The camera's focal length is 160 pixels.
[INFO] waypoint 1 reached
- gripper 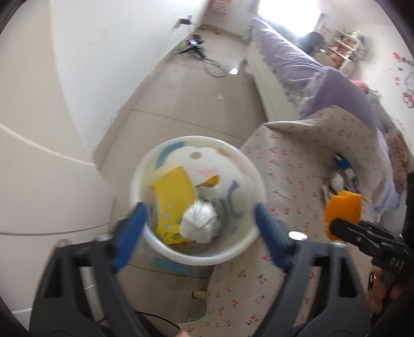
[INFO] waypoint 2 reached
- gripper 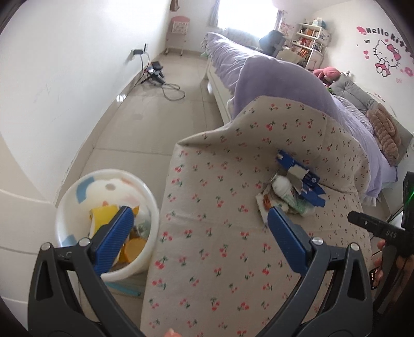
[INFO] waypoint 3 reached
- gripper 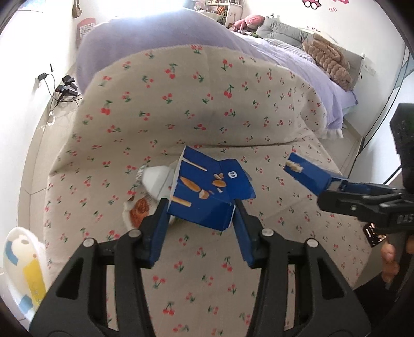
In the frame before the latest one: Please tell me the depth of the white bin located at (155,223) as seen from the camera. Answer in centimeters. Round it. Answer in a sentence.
I'd estimate 20 cm.
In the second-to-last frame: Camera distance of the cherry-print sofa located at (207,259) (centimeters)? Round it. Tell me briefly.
Estimated at 18 cm.
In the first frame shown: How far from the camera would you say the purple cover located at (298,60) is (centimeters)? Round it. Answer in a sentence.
I'd say 49 cm.
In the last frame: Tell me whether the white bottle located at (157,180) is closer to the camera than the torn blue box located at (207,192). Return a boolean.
false
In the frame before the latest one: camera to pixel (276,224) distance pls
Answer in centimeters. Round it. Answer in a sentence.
Its depth is about 9 cm.
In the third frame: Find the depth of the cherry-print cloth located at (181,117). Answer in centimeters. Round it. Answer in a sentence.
That's 19 cm.
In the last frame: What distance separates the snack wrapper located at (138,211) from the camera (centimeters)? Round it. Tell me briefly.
17 cm or so.
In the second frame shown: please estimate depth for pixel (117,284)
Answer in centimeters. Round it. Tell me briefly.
About 25 cm.
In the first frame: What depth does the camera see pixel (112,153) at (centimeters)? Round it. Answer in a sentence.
I'd estimate 52 cm.
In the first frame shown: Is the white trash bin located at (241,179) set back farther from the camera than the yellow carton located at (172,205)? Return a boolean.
true
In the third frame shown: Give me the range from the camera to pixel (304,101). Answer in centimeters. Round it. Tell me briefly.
30 cm, roughly.
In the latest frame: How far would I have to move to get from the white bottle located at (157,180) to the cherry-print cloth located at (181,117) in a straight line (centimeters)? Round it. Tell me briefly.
Just about 8 cm.
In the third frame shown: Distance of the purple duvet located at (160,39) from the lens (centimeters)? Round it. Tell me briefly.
15 cm.
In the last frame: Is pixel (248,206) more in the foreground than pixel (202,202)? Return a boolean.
false
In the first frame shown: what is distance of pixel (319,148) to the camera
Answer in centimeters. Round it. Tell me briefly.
30 cm.
